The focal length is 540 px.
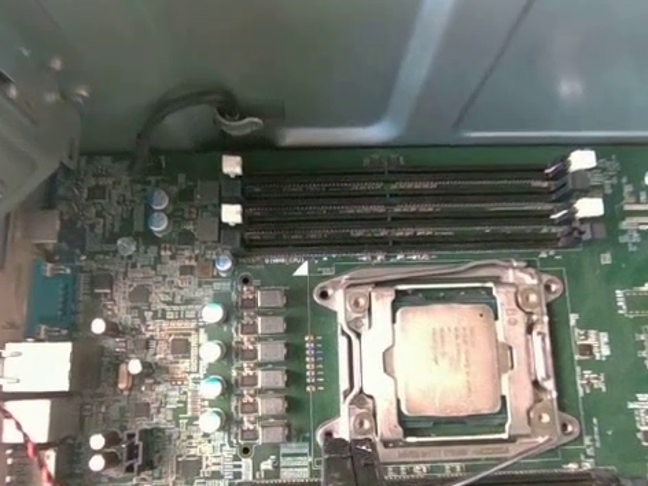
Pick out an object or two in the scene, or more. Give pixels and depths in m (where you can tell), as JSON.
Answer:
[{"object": "thin wire lever", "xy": [485, 474]}, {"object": "cpu cover", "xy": [360, 372], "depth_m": 0.211}]

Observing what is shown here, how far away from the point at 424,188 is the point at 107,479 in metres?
0.171

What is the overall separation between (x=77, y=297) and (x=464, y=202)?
0.165m

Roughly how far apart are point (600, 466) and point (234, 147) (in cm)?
19.7

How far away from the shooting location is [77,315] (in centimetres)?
21.7

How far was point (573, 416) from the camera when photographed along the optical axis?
21.4cm

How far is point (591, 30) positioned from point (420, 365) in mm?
128

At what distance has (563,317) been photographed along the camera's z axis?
223mm

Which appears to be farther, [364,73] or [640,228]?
[640,228]

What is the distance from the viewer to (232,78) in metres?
0.189

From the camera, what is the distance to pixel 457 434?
0.209 m

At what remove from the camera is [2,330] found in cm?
19.0

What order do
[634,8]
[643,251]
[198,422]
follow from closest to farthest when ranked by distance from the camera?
[634,8], [198,422], [643,251]

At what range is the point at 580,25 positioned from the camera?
0.160 m

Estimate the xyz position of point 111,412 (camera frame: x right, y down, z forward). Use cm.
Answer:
(-8.3, 6.6, 21.0)

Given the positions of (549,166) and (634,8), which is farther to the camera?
(549,166)

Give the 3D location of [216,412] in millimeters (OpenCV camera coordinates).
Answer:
(-41, 64, 204)

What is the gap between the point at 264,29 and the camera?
0.534 feet
